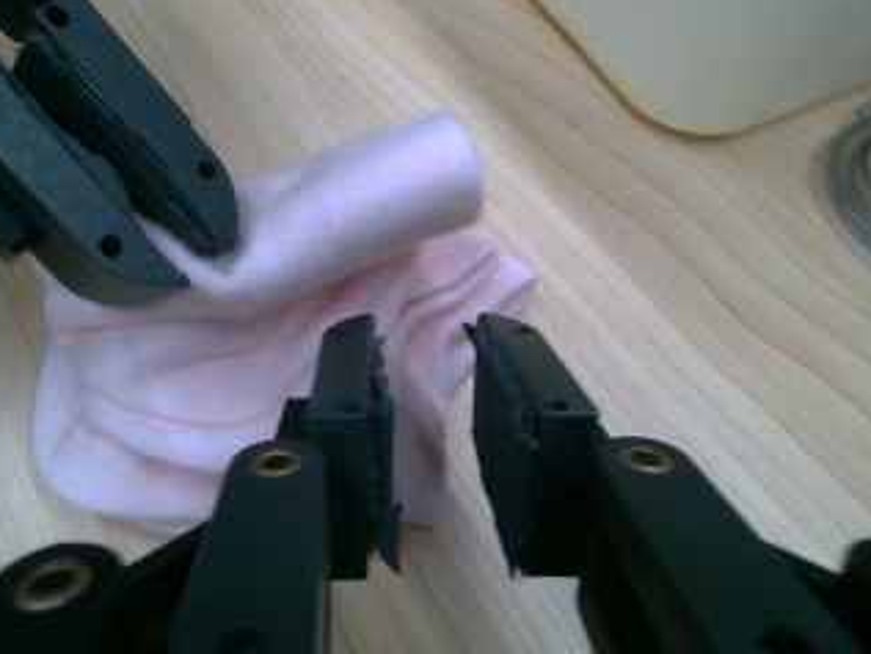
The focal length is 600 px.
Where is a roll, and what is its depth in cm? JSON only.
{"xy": [345, 200], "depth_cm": 9.6}
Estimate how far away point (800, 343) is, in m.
0.14
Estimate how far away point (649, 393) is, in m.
0.14
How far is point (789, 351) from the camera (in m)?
0.14
